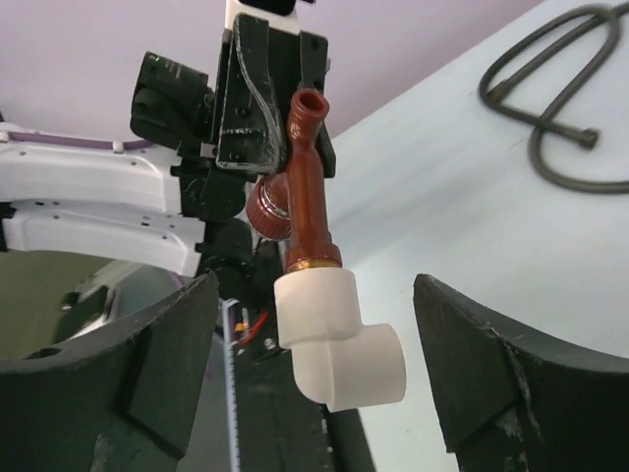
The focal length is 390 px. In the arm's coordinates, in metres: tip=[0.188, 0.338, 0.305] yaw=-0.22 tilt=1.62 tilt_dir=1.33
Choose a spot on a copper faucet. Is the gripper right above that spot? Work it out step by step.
Copper faucet: pixel (302, 192)
Going straight down, the gripper lands at: (334, 301)
Offset right in the image ≈ -0.007 m
Offset up in the image ≈ 0.056 m
Image right, in the arm's axes = (cos(yaw), sin(yaw)) = (cos(-0.22), sin(-0.22)) = (0.976, -0.218)
Image up, in the arm's axes = (-sin(yaw), cos(yaw)) = (0.218, 0.976)
Move = offset right · image right + offset up · image up = -0.007 · (0.976, -0.218) + 0.056 · (0.218, 0.976) = (0.005, 0.056) m
Target = tip + move = (0.188, 0.338) + (0.005, 0.056) = (0.193, 0.394) m
Length of the move = √(0.005² + 0.056²) = 0.056 m
Lined up (within 0.02 m)? 0.056 ≥ 0.02, so no
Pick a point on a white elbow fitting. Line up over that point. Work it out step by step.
White elbow fitting: pixel (348, 363)
Going straight down, the gripper lands at: (334, 301)
Offset right in the image ≈ 0.000 m
Offset up in the image ≈ -0.022 m
Image right, in the arm's axes = (cos(yaw), sin(yaw)) = (cos(-0.22), sin(-0.22)) = (0.976, -0.218)
Image up, in the arm's axes = (-sin(yaw), cos(yaw)) = (0.218, 0.976)
Move = offset right · image right + offset up · image up = 0.000 · (0.976, -0.218) + (-0.022) · (0.218, 0.976) = (-0.005, -0.021) m
Target = tip + move = (0.188, 0.338) + (-0.005, -0.021) = (0.183, 0.317) m
Length of the move = √((-0.005)² + (-0.021)²) = 0.022 m
Lined up to begin with (within 0.02 m)? 0.022 ≥ 0.02, so no
